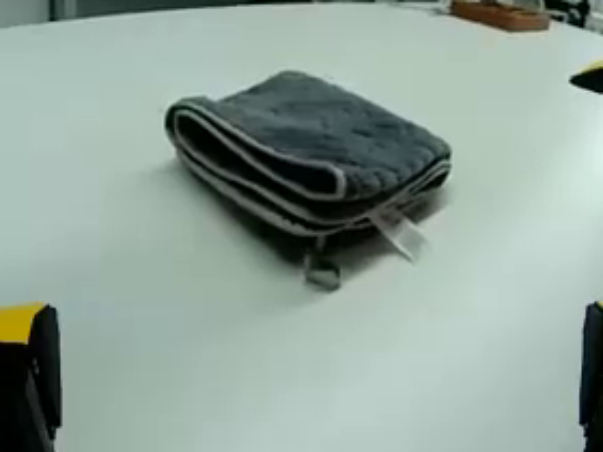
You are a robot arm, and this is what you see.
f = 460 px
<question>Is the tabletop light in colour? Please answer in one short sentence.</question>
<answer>Yes, the tabletop is white.</answer>
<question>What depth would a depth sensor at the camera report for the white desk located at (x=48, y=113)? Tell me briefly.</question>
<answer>The depth is 45.4 centimetres.</answer>
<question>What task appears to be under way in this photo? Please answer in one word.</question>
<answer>Folding</answer>
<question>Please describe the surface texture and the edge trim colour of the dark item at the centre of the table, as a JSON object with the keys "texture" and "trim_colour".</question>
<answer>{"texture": "quilted", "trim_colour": "light grey"}</answer>
